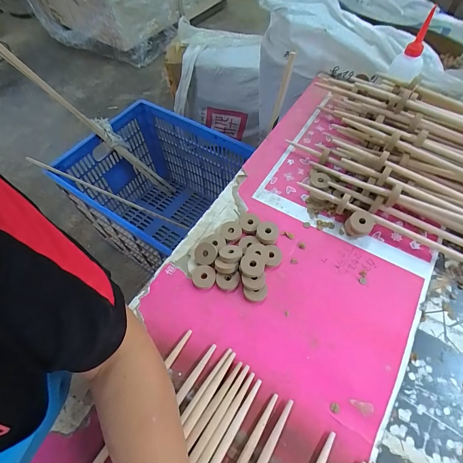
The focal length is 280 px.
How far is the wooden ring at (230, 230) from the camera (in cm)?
46.5
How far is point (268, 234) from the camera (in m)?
0.446
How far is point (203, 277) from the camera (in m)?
0.422
